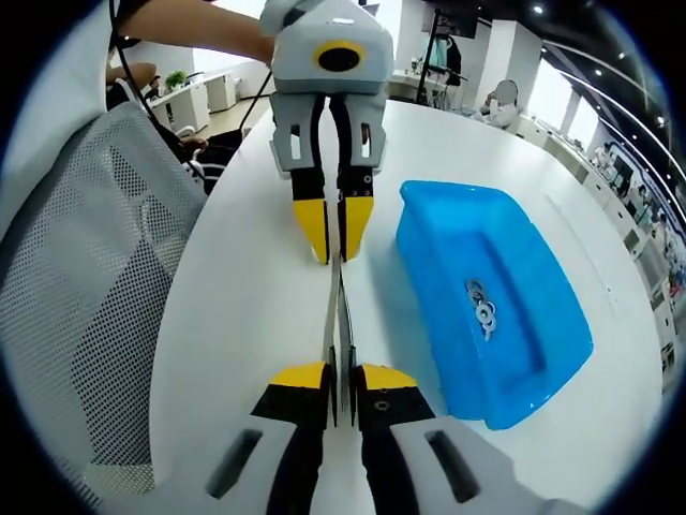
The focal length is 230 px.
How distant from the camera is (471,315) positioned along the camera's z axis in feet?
0.318

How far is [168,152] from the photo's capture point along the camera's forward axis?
0.163 meters

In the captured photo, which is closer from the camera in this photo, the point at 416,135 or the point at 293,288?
the point at 293,288

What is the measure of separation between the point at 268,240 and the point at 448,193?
6.01 inches

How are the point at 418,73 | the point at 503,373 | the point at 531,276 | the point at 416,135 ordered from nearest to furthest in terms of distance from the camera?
the point at 503,373 < the point at 531,276 < the point at 416,135 < the point at 418,73

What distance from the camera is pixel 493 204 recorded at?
177 millimetres

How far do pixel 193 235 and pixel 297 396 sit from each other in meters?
0.182

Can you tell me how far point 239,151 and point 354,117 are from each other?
0.229 m

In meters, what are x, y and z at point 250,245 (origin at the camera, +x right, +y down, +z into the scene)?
(-0.079, -0.015, 0.178)

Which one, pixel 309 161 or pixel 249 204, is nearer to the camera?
pixel 309 161

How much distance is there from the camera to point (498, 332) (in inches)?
5.53

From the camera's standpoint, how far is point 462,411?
9.5 cm

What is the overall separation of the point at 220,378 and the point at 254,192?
0.603 feet

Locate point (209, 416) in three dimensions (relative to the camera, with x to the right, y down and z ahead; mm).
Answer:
(-82, 94, 96)

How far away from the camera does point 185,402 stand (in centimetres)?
9.7

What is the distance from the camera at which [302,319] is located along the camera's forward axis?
143mm

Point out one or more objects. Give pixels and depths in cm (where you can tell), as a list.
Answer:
- grey mesh chair [74, 247]
- tweezers [345, 334]: 13.9 cm
- container [450, 203]: 17.0 cm
- washers [485, 307]: 14.5 cm

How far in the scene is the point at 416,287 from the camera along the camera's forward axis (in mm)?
157
